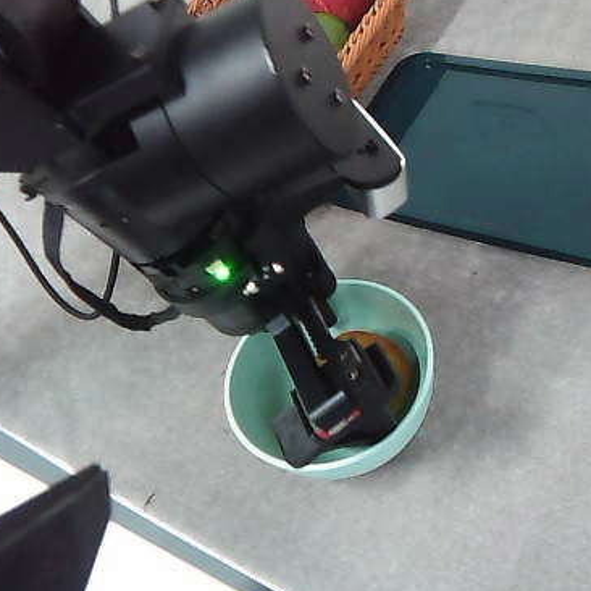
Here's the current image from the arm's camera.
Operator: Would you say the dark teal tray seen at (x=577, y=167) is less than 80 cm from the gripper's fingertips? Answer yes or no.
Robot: Yes
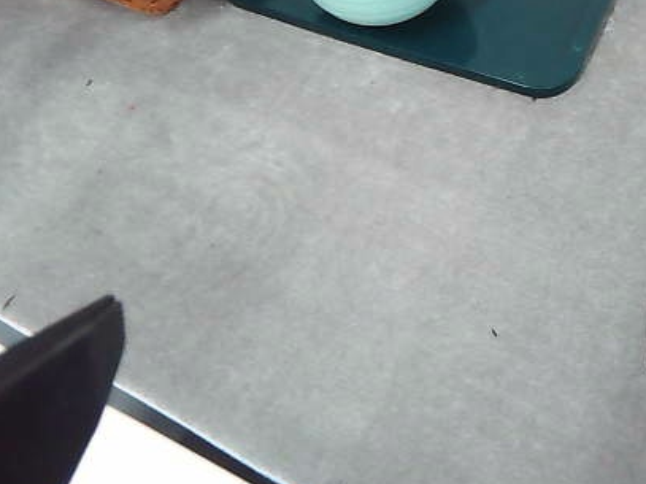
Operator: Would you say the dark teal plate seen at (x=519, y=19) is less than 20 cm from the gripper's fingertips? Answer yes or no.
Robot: No
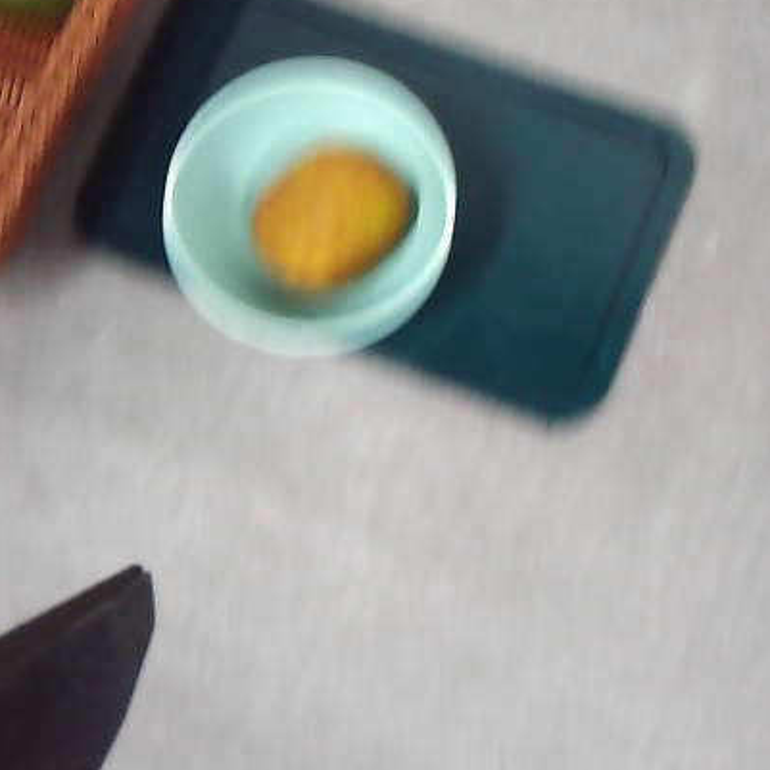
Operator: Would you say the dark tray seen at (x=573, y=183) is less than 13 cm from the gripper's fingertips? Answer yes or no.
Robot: No
